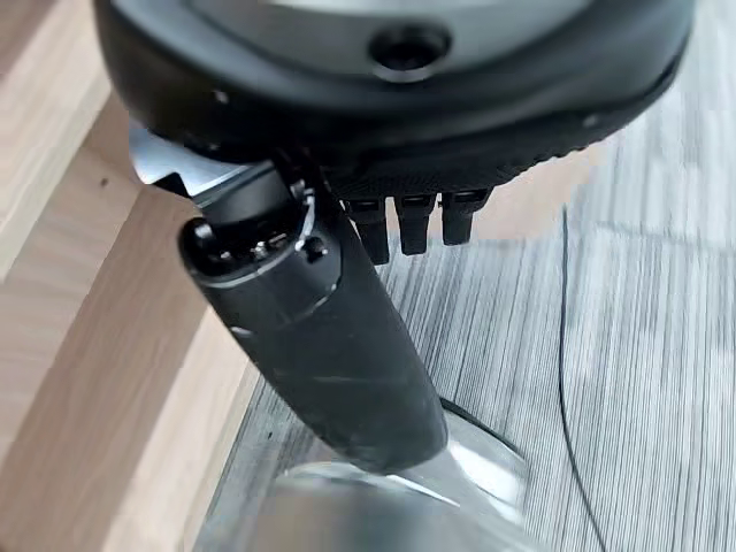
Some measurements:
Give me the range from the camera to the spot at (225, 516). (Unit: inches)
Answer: That's 21.6 in.
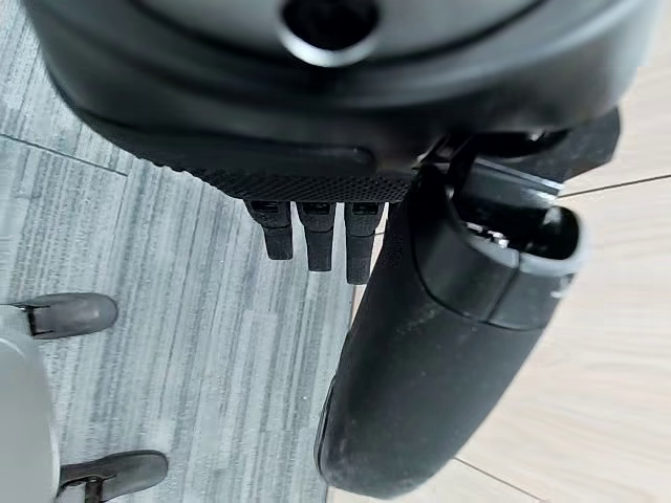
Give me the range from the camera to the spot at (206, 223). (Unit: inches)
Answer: That's 25.2 in.
